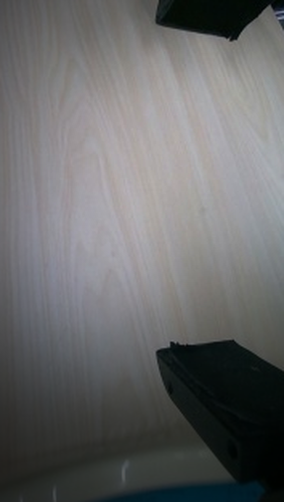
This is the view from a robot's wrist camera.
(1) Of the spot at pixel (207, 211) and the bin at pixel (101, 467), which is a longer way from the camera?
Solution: the spot at pixel (207, 211)
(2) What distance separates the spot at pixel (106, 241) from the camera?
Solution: 0.292 m
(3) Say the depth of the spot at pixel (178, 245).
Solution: 0.289 m
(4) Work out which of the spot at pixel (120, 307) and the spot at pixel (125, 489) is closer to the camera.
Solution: the spot at pixel (125, 489)
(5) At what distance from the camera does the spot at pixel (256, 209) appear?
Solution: 0.298 m
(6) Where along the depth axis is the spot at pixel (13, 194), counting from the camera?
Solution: 0.308 m
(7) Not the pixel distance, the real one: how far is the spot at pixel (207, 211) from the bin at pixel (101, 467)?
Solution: 0.221 m
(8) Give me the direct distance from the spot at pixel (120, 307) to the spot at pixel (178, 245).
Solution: 0.068 m
